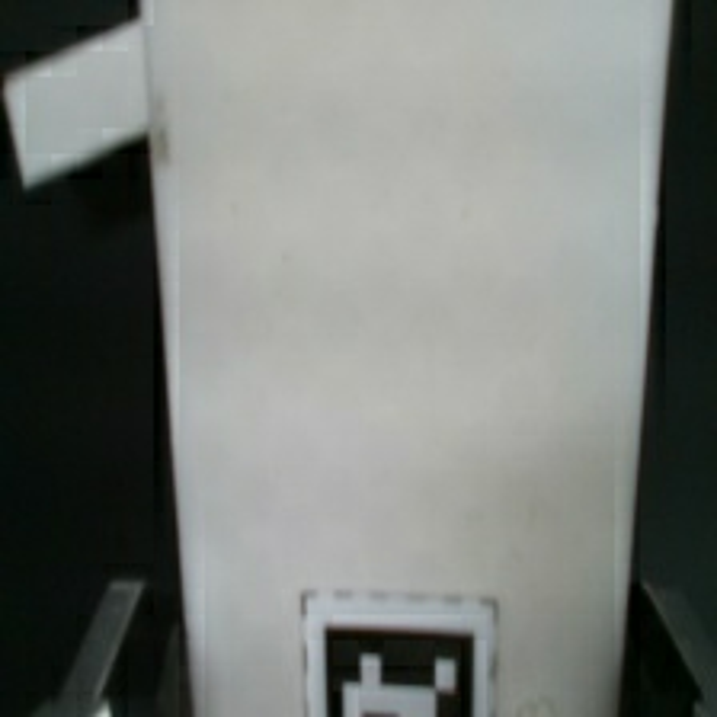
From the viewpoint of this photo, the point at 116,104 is 190 mm away.
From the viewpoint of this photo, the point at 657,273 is 231 mm away.
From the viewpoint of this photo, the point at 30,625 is 250 mm away.
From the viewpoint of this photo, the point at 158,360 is 233 mm away.
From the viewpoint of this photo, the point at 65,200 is 220 mm away.
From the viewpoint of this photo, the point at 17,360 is 230 mm away.
